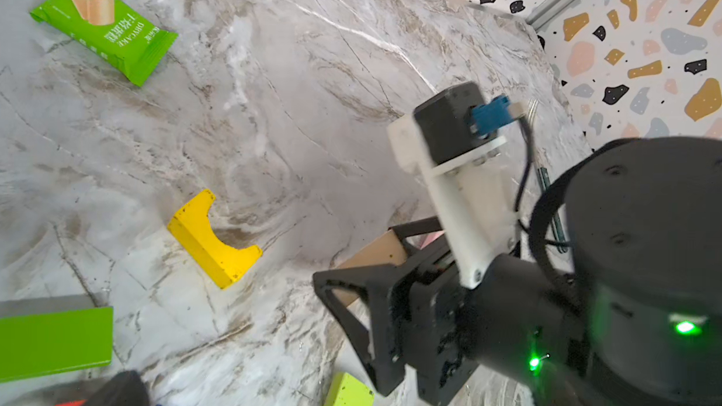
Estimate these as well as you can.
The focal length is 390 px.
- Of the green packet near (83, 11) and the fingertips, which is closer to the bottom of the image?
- The fingertips are closer to the bottom edge than the green packet near (83, 11).
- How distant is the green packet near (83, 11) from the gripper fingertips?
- 31.8 cm from the fingertips.
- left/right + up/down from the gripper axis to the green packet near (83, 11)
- Go 18.8 cm left and 5.5 cm up.
